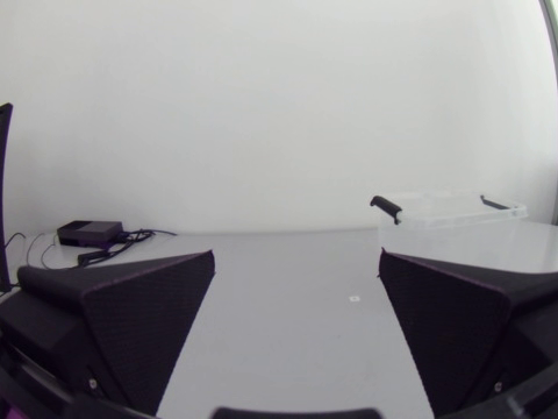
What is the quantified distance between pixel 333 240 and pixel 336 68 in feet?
1.694

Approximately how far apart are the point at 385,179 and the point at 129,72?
917 mm

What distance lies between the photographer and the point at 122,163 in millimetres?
764

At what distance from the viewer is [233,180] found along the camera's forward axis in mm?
783

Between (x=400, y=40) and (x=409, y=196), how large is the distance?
1.862 ft

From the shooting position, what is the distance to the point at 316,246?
0.710m

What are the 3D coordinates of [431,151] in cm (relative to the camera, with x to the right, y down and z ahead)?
(51.2, -18.7, 76.3)

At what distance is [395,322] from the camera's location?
373 mm

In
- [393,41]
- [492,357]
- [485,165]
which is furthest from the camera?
[485,165]

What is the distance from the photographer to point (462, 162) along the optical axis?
0.771m

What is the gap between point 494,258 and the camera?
358 millimetres

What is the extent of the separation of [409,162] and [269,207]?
47.8 centimetres

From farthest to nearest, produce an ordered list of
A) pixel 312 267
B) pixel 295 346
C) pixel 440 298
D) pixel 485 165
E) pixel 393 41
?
pixel 485 165, pixel 393 41, pixel 312 267, pixel 295 346, pixel 440 298

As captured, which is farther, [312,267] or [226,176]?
[226,176]

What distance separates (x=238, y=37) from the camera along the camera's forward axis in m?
0.669

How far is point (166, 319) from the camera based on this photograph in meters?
0.071

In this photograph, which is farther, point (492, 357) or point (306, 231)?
point (306, 231)

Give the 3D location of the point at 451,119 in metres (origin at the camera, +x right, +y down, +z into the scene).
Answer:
(0.597, -0.305, 0.732)

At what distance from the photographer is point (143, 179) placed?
77.8cm

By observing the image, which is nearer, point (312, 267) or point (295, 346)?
point (295, 346)

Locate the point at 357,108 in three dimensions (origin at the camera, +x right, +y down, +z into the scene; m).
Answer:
(0.235, -0.302, 0.729)

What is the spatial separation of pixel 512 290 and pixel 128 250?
826 mm

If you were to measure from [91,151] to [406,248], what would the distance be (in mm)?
980
